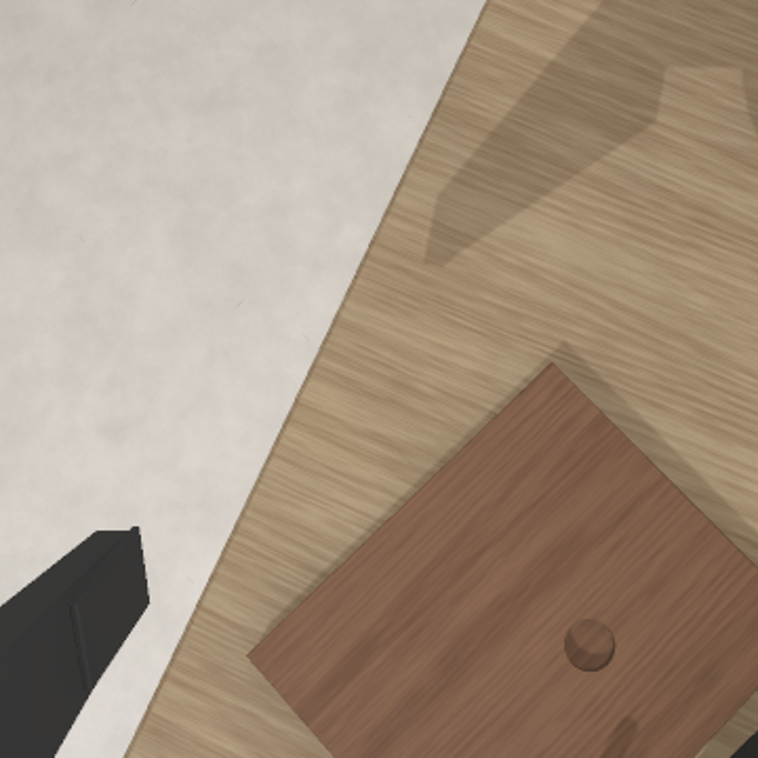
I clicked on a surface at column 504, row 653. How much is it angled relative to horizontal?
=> 0°
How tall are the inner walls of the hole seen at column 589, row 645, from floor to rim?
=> 0.004 m
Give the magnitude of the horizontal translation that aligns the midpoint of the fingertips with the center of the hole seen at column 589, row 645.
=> 0.046 m
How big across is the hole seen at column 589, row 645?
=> 0.014 m
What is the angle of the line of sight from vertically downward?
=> 11°
